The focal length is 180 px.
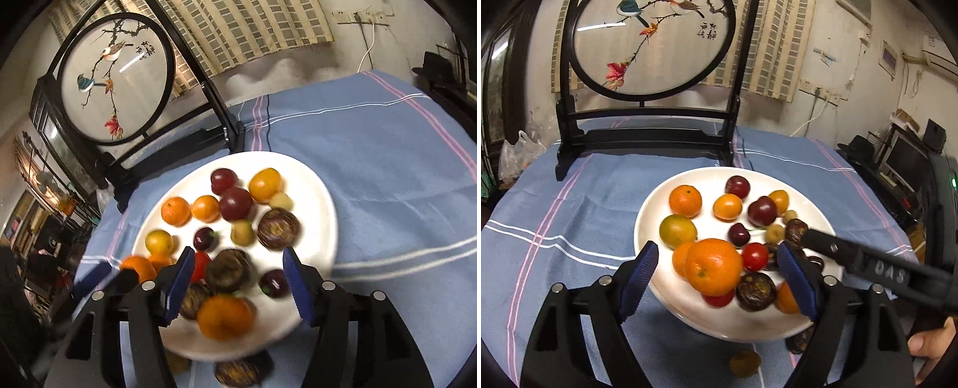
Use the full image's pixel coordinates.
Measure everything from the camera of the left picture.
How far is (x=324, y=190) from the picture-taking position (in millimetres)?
156

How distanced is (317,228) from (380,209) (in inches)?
3.04

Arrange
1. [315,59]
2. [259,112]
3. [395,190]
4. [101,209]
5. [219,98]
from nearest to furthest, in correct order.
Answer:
[395,190]
[219,98]
[259,112]
[315,59]
[101,209]

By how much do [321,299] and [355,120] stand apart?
0.992 ft

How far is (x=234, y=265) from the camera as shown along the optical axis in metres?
0.138

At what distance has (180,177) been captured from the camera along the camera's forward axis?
36.8cm

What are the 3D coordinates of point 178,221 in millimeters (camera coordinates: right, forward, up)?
(-85, 244, -25)

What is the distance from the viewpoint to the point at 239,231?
17.8cm

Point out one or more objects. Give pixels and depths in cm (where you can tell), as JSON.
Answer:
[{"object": "dark round fruit", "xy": [239, 371]}, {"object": "white plate", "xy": [315, 191], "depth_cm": 16.6}]

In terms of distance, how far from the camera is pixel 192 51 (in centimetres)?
21.3

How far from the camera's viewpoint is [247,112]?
0.420 metres

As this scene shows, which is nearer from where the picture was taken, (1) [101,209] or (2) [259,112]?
(2) [259,112]

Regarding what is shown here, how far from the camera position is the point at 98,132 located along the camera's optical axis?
29.7 cm

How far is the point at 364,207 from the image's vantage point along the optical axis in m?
0.158

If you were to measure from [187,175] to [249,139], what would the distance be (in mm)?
145

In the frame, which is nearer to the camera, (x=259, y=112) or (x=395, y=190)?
(x=395, y=190)

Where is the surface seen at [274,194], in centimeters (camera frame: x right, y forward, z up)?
(3.8, 19.5, 0.9)

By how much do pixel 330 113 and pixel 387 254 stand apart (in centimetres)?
27.8
